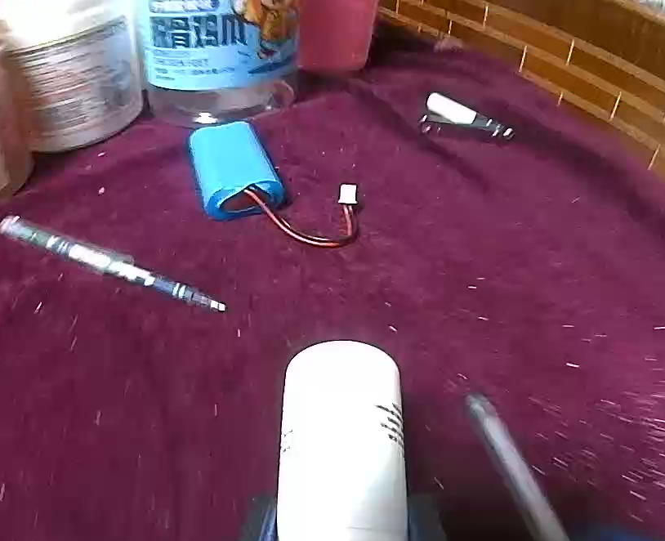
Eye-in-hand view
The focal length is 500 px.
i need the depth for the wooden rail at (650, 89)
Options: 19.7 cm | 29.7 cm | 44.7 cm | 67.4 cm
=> 67.4 cm
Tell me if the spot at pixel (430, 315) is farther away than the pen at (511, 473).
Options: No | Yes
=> Yes
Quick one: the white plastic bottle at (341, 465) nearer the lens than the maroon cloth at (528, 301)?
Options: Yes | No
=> Yes
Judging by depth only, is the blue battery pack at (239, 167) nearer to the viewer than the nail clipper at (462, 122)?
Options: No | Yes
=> Yes
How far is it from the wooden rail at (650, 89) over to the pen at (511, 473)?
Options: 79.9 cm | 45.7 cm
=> 79.9 cm
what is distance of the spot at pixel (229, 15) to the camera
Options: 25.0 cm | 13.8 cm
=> 25.0 cm
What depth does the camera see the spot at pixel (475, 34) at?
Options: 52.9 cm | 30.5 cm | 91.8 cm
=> 91.8 cm
